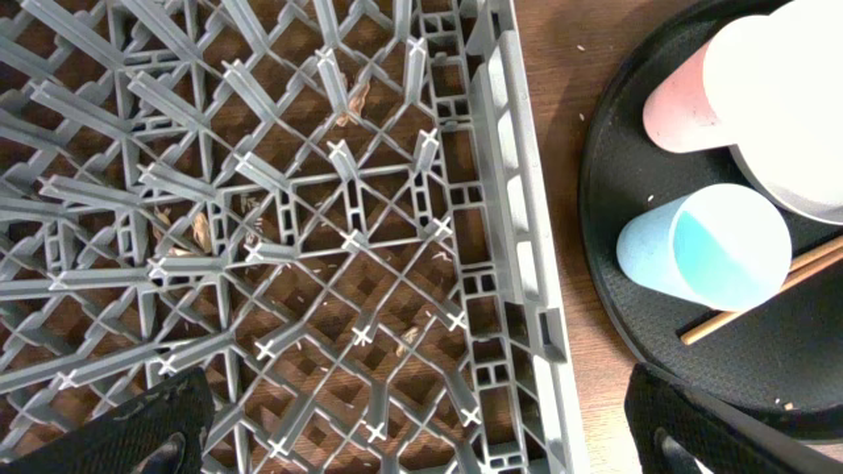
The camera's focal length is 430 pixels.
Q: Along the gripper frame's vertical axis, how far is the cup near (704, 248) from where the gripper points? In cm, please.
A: down by 7.1 cm
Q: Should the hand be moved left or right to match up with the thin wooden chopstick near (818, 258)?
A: right
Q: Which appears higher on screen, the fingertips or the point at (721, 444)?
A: the fingertips
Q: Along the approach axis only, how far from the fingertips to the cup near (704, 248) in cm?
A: 20.5 cm
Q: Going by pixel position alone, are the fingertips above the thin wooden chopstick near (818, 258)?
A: no
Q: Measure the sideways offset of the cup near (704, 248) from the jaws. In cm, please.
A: right by 20.6 cm
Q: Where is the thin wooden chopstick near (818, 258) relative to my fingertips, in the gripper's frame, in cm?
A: right by 32.2 cm, then down by 9.4 cm, then forward by 23.1 cm
